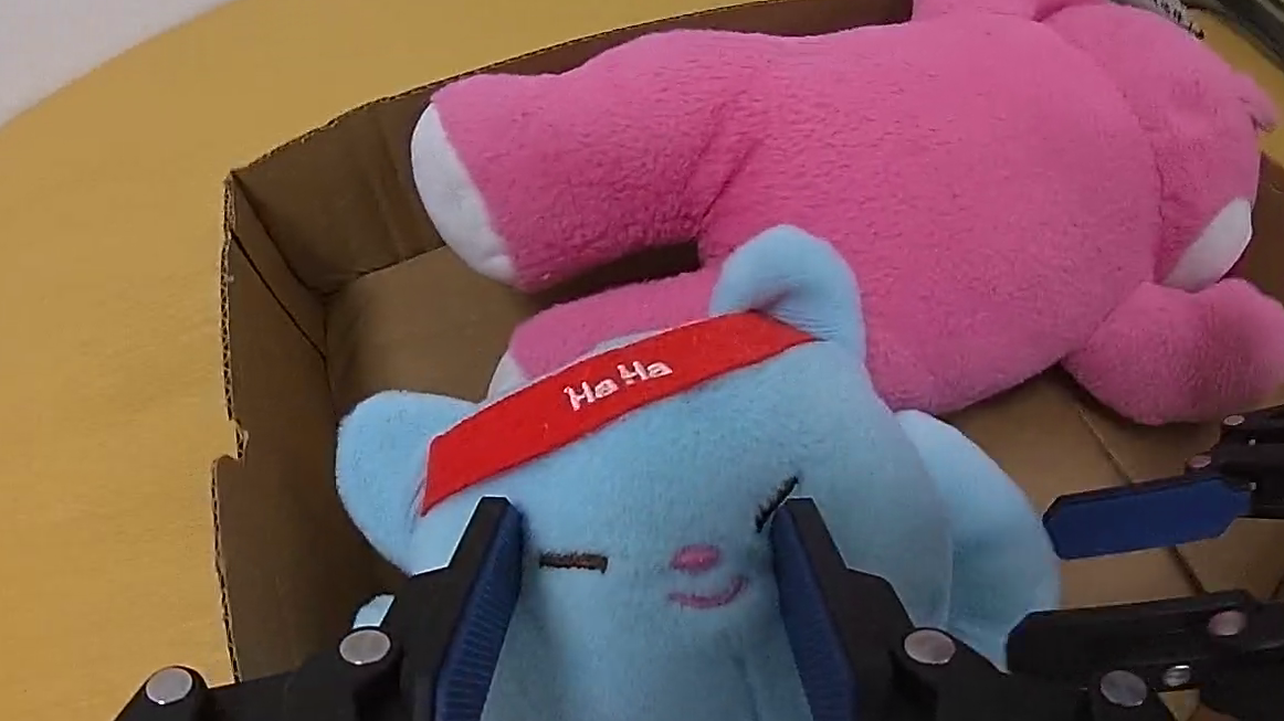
Q1. The open brown corrugated-cardboard box located at (273, 349) would end up on which side, left or right, if the picture were turned through 360°?
A1. Left

Q2. Is the open brown corrugated-cardboard box located at (273, 349) closer to the right or left edge of the photo?
A2. Left

